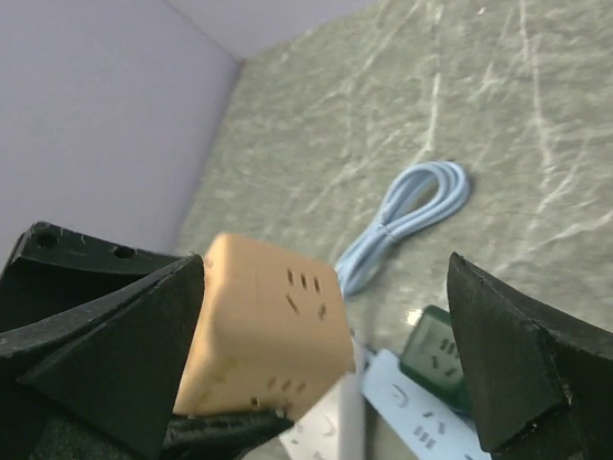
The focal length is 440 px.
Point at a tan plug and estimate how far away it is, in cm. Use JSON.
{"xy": [271, 340], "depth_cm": 15.0}
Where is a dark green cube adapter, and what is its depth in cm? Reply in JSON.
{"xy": [431, 364], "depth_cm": 30.7}
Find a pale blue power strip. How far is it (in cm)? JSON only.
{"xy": [443, 441], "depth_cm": 30.9}
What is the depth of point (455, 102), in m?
0.462
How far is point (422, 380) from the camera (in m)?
0.309
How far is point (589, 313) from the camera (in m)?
0.305
